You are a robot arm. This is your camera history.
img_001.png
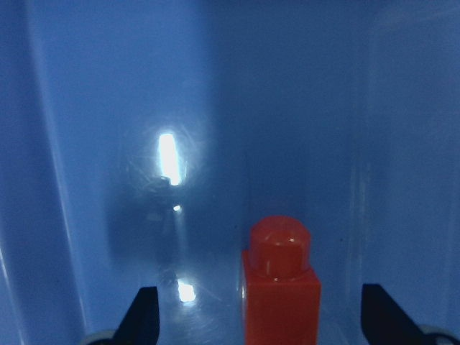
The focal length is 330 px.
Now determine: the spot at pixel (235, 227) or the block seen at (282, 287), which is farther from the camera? Probably the spot at pixel (235, 227).
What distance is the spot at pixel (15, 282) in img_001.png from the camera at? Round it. Approximately 5 in.
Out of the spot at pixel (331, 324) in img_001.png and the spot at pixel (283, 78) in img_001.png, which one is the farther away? The spot at pixel (331, 324) in img_001.png is the farther one.
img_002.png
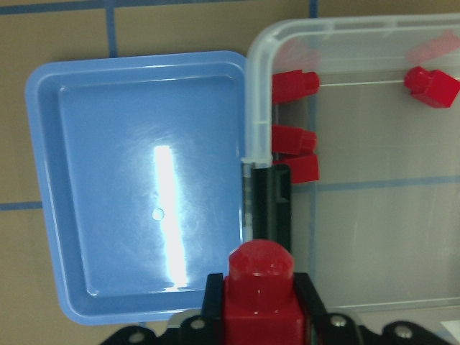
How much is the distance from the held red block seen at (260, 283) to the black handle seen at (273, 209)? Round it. The distance is about 5 in.
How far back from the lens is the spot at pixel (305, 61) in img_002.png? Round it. Approximately 13 in.
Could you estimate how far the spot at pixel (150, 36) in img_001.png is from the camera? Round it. I'd say 6 in.
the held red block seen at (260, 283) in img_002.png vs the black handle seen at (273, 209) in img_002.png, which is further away I'd go with the black handle.
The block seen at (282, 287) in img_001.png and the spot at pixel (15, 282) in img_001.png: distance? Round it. My estimate is 4 in.
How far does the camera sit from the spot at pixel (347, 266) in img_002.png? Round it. The camera is 18 in from the spot at pixel (347, 266) in img_002.png.
